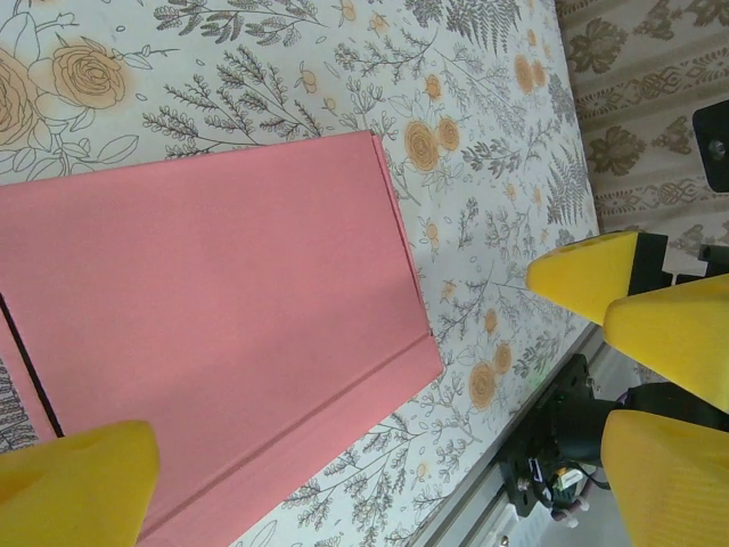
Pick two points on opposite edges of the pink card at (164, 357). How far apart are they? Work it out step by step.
Actual size ≈ 20.2 cm
Edges: (14, 381), (426, 317)
Size in the image = √((426 - 14)² + (381 - 317)²) = 417 px
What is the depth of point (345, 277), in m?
0.236
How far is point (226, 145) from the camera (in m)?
0.226
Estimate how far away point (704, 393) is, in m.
0.129
